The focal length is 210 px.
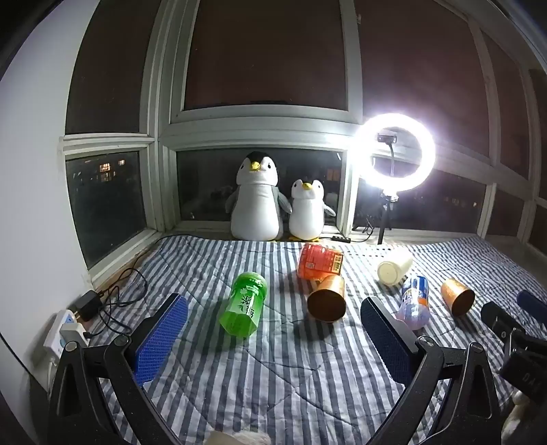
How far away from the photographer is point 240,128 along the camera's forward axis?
68.1cm

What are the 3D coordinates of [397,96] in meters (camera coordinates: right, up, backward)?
(0.492, 0.541, -0.599)

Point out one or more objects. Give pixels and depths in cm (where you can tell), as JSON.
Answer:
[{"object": "blue-orange cup", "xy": [413, 303], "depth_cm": 32.7}, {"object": "copper cup", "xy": [327, 297], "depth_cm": 40.0}, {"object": "green cup", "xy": [243, 301], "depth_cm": 34.7}, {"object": "orange-red cup", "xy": [319, 262], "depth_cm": 47.3}, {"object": "striped quilt", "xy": [273, 376], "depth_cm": 26.5}, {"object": "lit ring light", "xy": [396, 157]}]

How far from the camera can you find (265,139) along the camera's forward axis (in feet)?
2.28

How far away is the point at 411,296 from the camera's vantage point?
0.35 m

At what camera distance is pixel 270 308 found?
418mm

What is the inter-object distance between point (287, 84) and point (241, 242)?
1.965 ft

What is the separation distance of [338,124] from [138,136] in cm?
72.4

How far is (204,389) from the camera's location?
23.2 centimetres

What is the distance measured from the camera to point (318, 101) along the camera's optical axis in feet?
2.13

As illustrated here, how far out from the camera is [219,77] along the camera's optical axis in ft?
2.06

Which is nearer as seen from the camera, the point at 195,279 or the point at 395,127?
the point at 195,279

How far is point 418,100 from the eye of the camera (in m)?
0.59

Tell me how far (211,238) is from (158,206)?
0.28 m

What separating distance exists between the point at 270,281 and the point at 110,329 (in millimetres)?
394

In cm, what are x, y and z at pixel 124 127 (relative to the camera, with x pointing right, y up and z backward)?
(-53.4, 37.4, -53.8)

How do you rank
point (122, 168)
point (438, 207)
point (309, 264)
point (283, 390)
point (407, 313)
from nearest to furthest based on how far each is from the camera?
point (283, 390) < point (407, 313) < point (309, 264) < point (122, 168) < point (438, 207)

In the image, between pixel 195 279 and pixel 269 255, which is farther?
pixel 269 255
